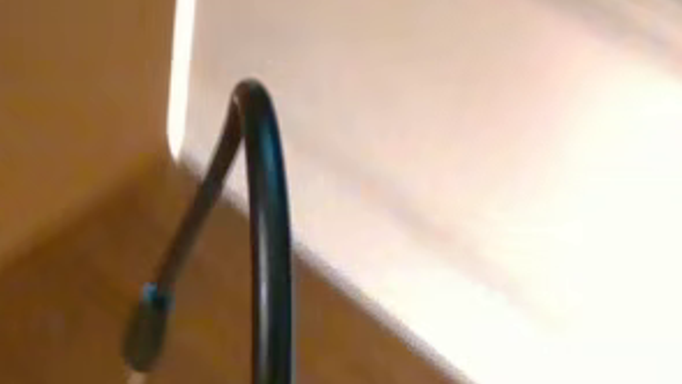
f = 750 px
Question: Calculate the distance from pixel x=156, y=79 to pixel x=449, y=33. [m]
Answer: 0.295

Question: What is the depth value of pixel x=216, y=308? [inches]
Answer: 26.7

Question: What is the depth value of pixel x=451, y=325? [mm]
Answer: 664

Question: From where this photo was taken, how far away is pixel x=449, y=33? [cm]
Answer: 51.2

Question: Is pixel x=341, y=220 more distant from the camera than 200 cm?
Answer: No.

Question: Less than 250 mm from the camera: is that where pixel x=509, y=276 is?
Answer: No.

